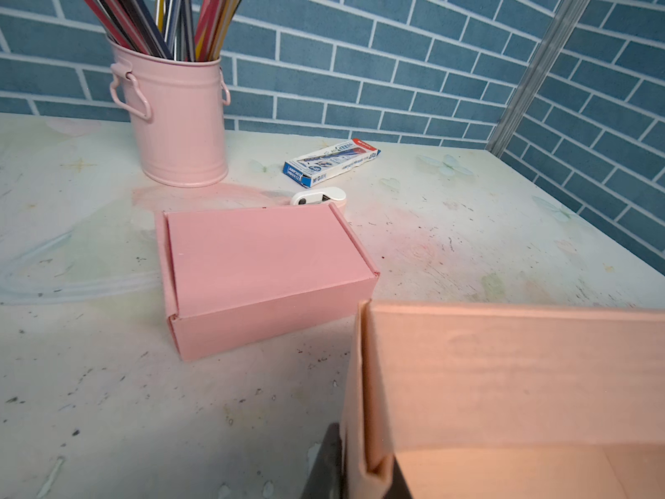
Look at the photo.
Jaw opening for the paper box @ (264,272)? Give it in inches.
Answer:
4.3 inches.
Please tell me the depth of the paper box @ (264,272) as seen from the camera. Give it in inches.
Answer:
8.1 inches.
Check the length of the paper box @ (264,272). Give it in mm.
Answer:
153 millimetres.
